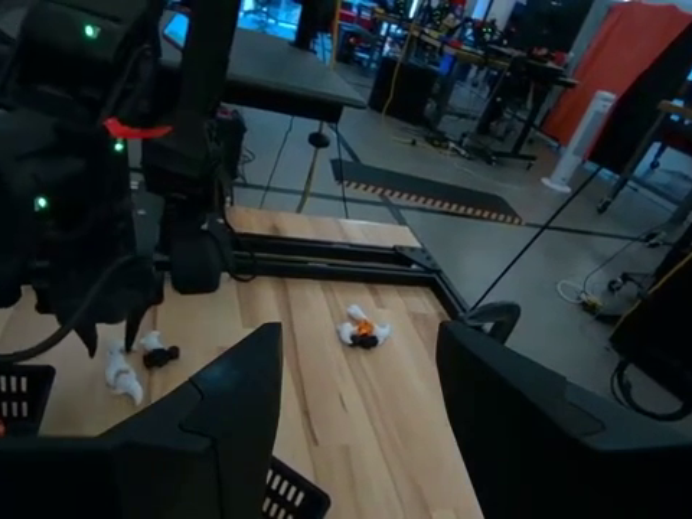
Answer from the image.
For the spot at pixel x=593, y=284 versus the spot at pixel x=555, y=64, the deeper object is the spot at pixel x=555, y=64.
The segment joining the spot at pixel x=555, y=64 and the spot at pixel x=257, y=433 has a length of 433 cm.
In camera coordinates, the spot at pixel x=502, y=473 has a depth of 8 cm.
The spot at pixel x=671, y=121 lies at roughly 360 cm from the camera.
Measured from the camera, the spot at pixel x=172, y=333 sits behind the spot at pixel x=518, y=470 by 41 cm.
